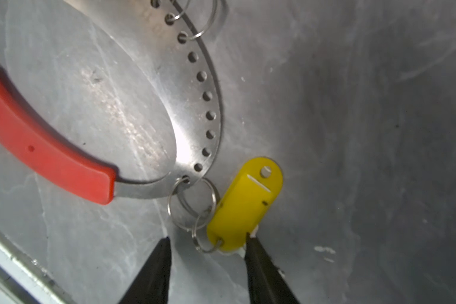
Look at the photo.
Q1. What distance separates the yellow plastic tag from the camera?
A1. About 9.6 centimetres.

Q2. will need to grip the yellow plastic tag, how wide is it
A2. About 2.1 centimetres.

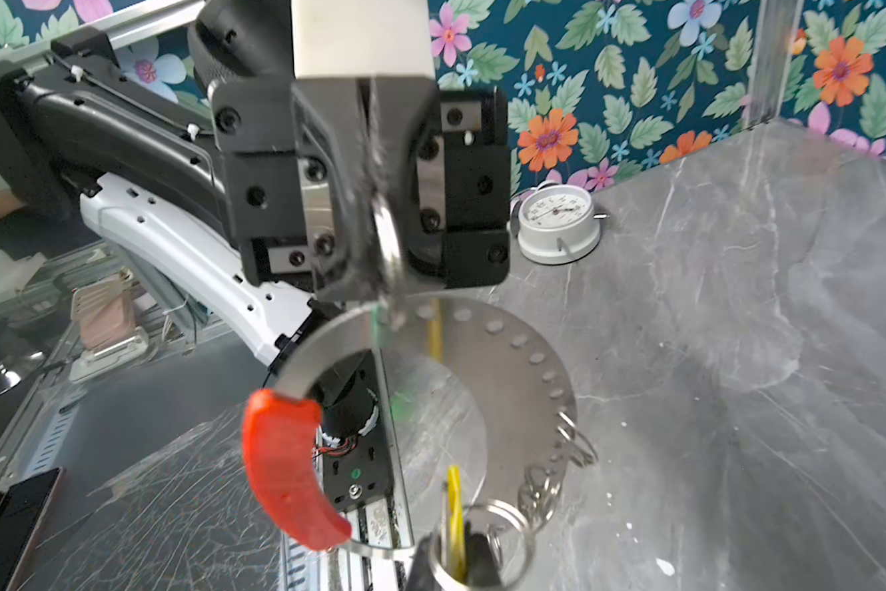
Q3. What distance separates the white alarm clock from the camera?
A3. About 60.3 centimetres.

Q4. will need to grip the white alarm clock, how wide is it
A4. About 10.7 centimetres.

